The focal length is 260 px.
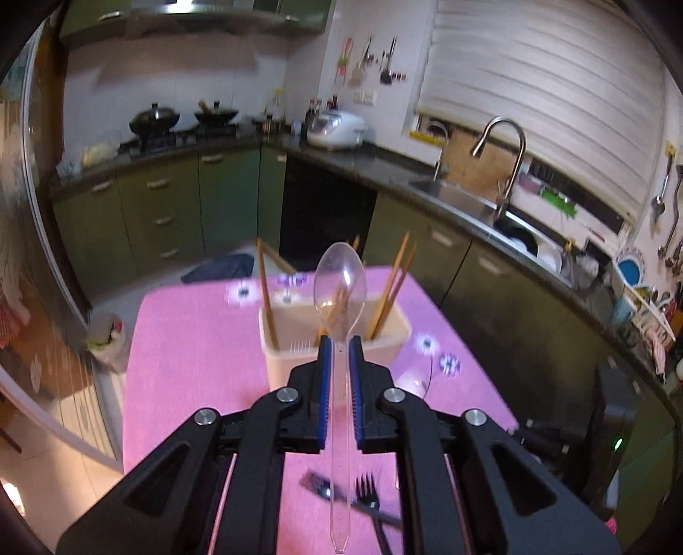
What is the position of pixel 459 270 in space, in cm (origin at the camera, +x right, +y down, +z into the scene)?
(40.9, -3.4, 82.6)

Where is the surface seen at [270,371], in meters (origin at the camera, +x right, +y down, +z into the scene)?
(-0.064, 0.086, 0.231)

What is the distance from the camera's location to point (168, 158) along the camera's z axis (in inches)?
40.48

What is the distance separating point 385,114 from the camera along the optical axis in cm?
134.7

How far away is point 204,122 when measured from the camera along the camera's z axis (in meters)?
1.24

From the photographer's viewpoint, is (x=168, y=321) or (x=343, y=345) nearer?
(x=343, y=345)

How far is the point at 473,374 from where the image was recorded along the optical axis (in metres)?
0.40

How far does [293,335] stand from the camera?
0.28 m

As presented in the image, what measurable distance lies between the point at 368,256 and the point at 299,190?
1.691ft

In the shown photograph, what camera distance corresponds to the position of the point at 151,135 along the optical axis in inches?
41.36

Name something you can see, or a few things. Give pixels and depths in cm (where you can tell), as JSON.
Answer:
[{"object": "white slotted plastic utensil holder", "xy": [281, 328], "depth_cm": 26.6}, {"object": "transparent long-handled spoon", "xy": [340, 287]}, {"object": "pink flowered tabletop", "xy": [192, 350], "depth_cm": 35.1}]

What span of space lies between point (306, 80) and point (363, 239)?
141.6cm

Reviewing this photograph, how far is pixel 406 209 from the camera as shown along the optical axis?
0.90 meters

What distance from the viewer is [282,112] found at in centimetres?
179.7

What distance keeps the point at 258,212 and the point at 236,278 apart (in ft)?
1.53

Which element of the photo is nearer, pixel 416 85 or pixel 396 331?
pixel 396 331

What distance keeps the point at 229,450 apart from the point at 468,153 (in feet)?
4.70
